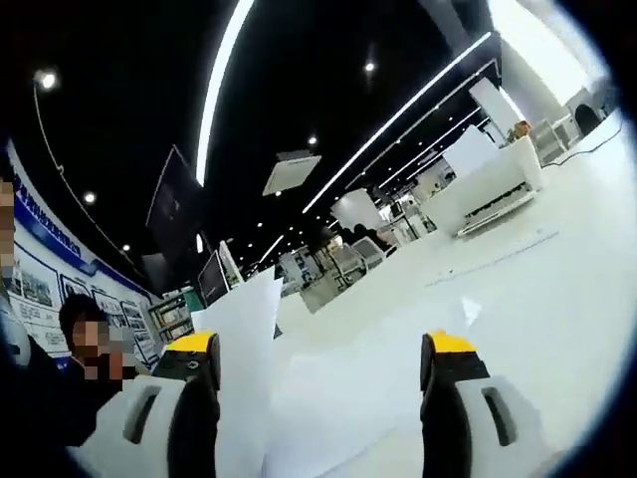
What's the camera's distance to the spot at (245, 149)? Roughly 9.0 feet from the viewpoint.
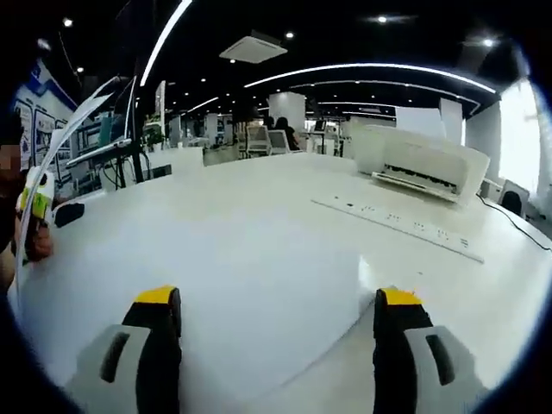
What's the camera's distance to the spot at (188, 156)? Roughly 5.7 feet from the viewpoint.
